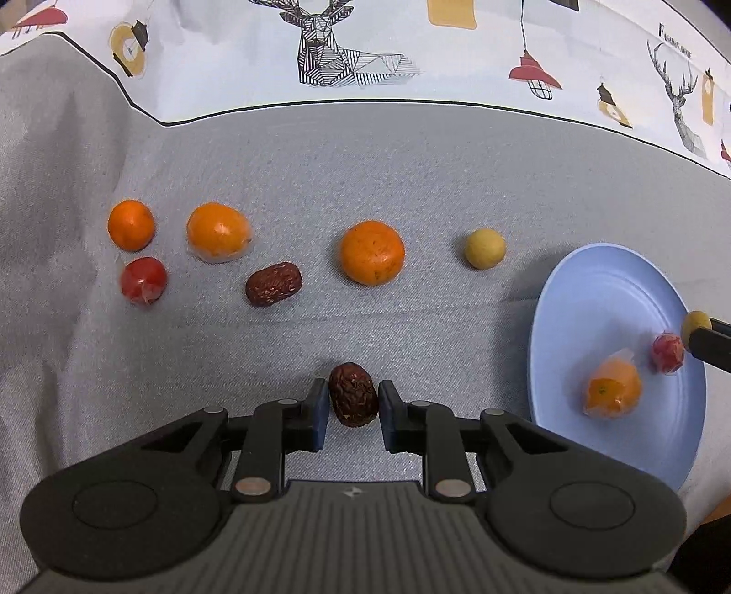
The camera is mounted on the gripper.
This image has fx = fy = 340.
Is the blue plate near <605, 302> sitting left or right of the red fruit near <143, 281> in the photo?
Right.
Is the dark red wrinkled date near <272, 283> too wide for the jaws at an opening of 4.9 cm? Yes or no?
No.
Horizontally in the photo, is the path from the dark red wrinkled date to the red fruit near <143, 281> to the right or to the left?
Left.
